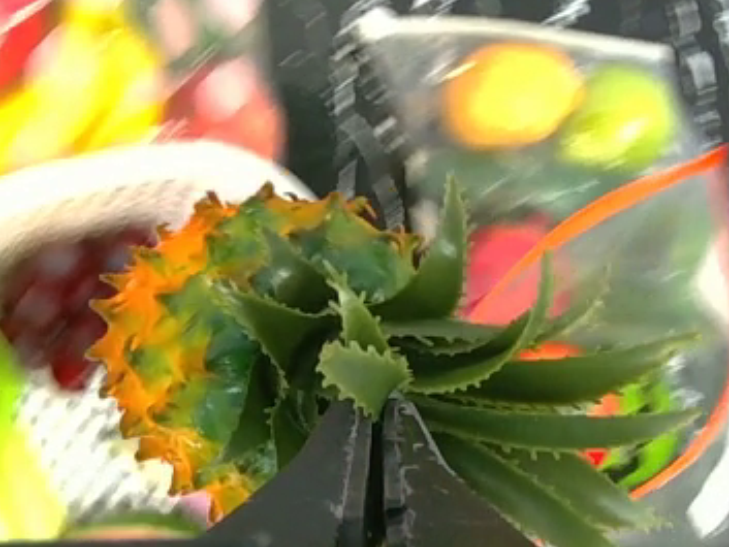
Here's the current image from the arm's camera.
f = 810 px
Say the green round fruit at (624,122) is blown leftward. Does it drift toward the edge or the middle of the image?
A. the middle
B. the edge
A
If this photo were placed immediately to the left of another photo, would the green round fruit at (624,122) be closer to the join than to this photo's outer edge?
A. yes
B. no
A
